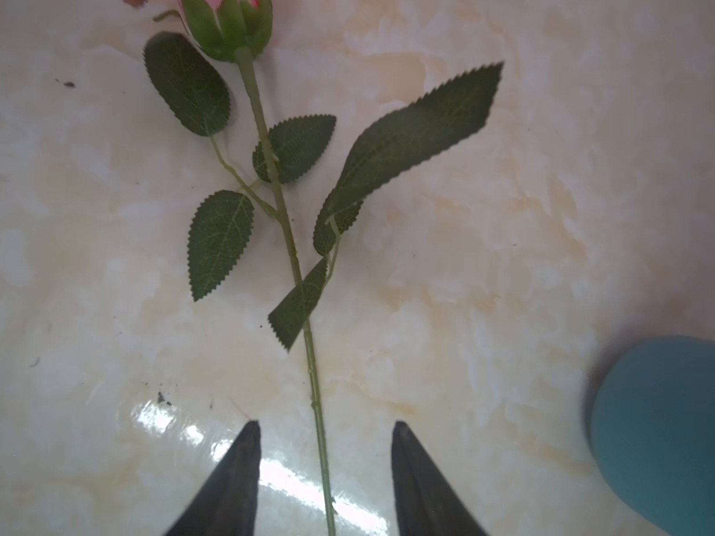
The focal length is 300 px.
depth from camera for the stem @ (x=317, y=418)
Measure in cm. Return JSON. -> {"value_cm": 16.0}
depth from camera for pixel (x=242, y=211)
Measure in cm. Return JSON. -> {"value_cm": 13.3}
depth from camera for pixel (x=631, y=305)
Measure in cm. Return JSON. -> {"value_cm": 20.2}
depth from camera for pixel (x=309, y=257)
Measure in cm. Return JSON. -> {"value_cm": 15.8}
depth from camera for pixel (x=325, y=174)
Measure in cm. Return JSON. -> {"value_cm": 15.9}
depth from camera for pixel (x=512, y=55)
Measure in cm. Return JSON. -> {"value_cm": 18.1}
